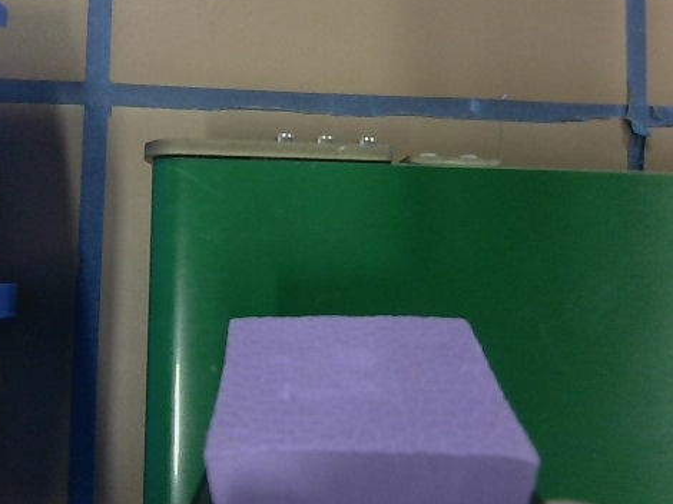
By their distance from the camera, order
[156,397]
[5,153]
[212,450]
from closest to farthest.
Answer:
[212,450] < [156,397] < [5,153]

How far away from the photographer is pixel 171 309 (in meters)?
0.21

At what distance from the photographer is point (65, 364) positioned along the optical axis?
0.875 ft

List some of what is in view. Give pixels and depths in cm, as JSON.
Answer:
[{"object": "purple block", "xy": [365, 438], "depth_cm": 13.0}]

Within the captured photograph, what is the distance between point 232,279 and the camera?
0.699 feet

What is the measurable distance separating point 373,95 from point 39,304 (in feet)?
0.55

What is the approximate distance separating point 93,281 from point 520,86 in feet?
0.67

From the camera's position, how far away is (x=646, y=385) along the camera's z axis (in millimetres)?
231

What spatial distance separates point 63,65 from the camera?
27.3 centimetres

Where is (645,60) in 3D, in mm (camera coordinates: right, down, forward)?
(142, -88, 310)

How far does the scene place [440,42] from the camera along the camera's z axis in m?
0.30

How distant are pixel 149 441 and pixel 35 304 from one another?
0.305ft

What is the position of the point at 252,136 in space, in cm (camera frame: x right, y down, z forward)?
(-3.6, -5.0, 28.3)

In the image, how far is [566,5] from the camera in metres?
0.31

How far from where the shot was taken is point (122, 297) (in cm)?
27.1

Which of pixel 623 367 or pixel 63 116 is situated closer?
pixel 623 367

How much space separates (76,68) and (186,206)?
0.11m

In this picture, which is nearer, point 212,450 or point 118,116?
point 212,450
